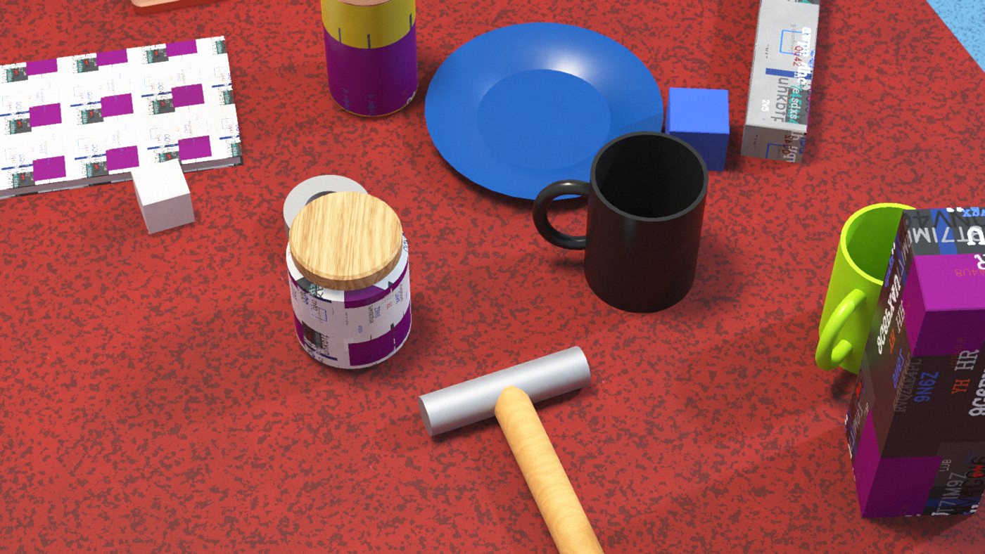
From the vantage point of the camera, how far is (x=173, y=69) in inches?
56.39

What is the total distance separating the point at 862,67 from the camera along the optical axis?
145.1 cm

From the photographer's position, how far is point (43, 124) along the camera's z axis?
1.40m

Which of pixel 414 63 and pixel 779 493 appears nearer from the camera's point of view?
pixel 779 493

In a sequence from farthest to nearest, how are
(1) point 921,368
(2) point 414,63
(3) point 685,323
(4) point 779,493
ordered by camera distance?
1. (2) point 414,63
2. (3) point 685,323
3. (4) point 779,493
4. (1) point 921,368

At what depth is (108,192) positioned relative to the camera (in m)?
1.37

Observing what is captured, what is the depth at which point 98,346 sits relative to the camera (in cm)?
129.4

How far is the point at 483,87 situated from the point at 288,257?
0.26 m

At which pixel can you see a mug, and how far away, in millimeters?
(630, 244), 1256 millimeters

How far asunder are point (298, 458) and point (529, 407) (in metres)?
0.15

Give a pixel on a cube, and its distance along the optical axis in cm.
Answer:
(701, 122), 136.2 cm

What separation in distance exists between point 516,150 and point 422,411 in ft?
0.78

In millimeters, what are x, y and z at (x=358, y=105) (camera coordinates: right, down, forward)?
(-97, -124, 1405)

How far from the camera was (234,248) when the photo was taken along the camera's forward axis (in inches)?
52.93

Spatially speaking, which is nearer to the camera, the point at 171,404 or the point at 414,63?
the point at 171,404

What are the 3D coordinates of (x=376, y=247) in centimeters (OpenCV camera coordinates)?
(-7.3, -1.8, 121.8)

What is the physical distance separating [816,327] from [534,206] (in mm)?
207

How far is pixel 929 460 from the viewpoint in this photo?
1.17m

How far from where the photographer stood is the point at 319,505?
48.07 inches
